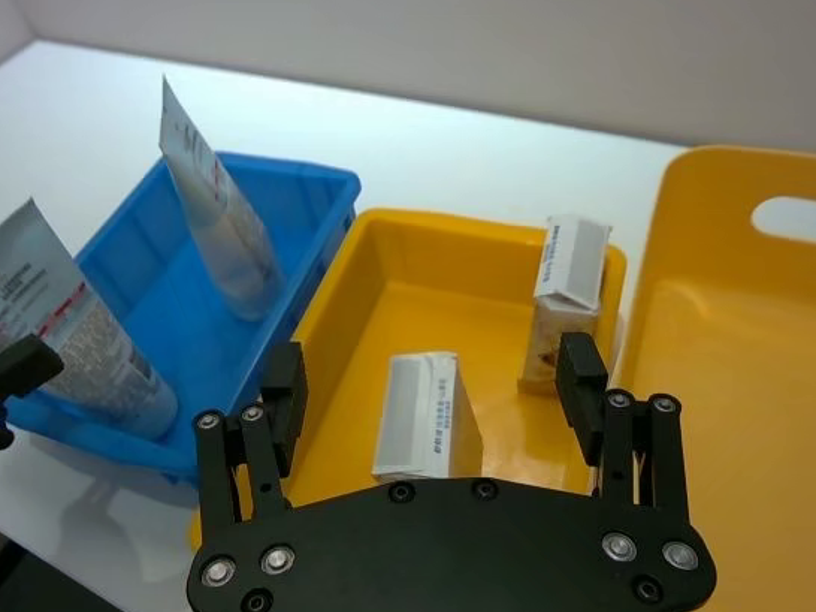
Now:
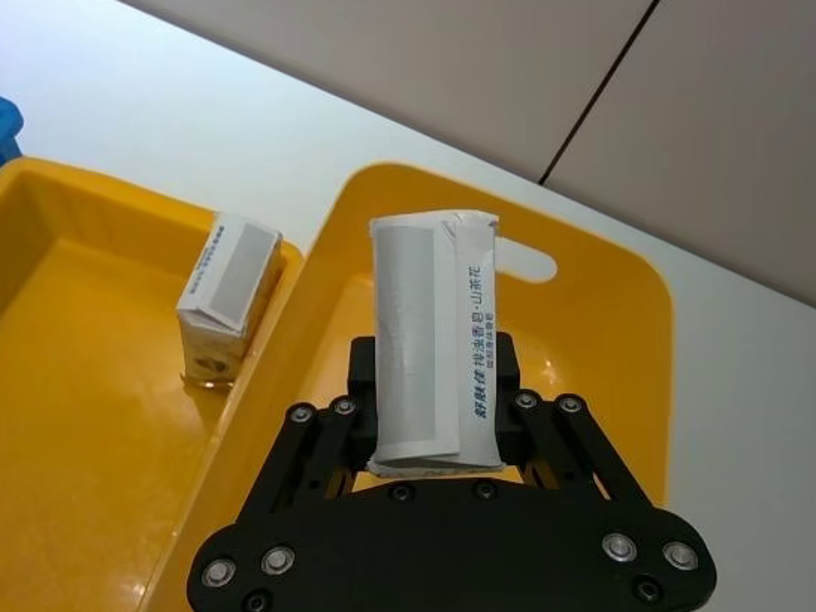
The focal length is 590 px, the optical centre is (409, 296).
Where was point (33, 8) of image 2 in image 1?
[334, 119]
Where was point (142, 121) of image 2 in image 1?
[433, 184]
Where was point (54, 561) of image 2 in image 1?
hidden
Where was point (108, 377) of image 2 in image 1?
hidden
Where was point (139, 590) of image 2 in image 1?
hidden
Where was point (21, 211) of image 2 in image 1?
[368, 257]
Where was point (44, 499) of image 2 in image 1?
hidden
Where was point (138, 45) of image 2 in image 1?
[417, 127]
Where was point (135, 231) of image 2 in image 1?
[459, 259]
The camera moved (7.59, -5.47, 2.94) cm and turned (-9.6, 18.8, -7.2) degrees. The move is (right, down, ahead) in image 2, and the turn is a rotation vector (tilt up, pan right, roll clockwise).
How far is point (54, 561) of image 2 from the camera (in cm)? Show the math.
Same point in image 1: hidden, so can't triangulate
Estimated depth: about 30.0 cm
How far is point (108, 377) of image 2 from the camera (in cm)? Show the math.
Same point in image 1: hidden, so can't triangulate
Estimated depth: about 34.5 cm
